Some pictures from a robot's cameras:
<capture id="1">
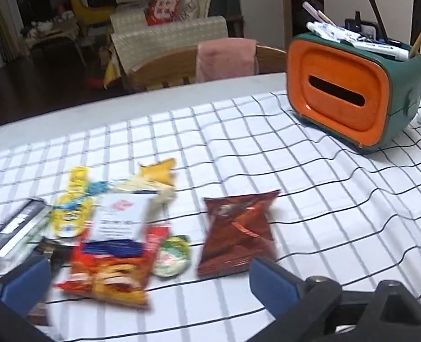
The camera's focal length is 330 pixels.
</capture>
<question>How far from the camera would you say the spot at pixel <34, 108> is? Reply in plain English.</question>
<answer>Its depth is about 97.9 inches.</answer>
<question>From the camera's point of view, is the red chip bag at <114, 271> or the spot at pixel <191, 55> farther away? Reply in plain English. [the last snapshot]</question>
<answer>It's the spot at pixel <191, 55>.</answer>
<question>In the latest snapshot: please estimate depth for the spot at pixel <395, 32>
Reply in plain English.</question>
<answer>Maybe 31.1 inches.</answer>
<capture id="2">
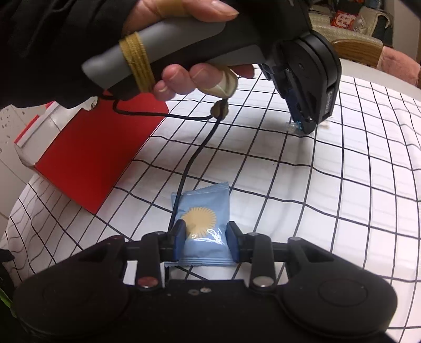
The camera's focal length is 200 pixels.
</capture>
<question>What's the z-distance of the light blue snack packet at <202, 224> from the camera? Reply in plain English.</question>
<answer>The depth is 5.7 inches.</answer>
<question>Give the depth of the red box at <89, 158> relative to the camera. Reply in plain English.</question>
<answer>Maybe 8.1 inches.</answer>
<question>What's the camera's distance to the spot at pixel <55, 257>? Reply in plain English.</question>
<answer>Somewhere near 8.0 inches.</answer>
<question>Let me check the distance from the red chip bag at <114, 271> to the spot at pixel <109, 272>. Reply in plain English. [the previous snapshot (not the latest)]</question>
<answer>Around 0.2 inches.</answer>
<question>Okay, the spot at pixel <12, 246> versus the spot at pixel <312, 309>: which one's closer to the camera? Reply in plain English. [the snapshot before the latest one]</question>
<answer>The spot at pixel <312, 309> is in front.</answer>
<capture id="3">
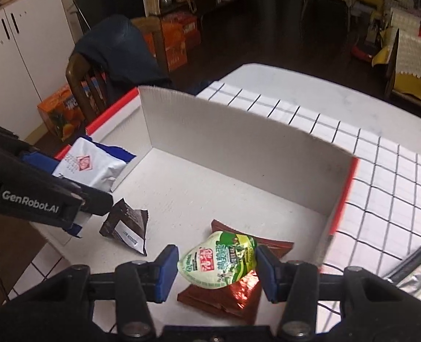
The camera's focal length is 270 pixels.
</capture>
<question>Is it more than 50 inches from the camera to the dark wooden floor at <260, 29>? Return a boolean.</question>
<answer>True</answer>
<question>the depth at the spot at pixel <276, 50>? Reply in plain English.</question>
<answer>It's roughly 85.3 inches from the lens.</answer>
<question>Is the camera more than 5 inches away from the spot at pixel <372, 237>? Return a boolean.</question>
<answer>True</answer>
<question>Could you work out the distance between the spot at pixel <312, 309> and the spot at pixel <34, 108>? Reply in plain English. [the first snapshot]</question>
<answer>Around 113.5 inches.</answer>
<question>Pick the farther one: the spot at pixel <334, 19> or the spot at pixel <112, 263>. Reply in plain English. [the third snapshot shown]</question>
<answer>The spot at pixel <334, 19>, by depth.</answer>
